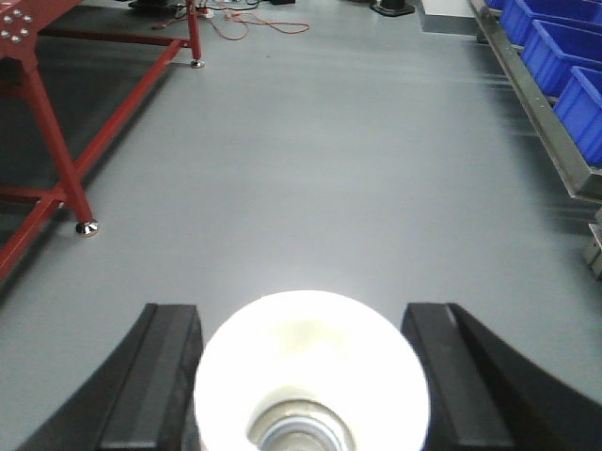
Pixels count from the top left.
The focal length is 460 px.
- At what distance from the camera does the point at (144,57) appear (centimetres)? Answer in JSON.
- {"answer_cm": 265.9}
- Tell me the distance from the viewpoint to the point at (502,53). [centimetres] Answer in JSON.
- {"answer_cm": 217.1}
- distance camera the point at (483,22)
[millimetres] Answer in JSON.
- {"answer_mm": 2473}
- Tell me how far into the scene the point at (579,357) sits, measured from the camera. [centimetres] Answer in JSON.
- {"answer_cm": 139.4}
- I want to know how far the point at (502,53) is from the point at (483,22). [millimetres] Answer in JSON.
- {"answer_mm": 402}
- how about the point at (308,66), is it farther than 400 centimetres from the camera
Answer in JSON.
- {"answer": false}
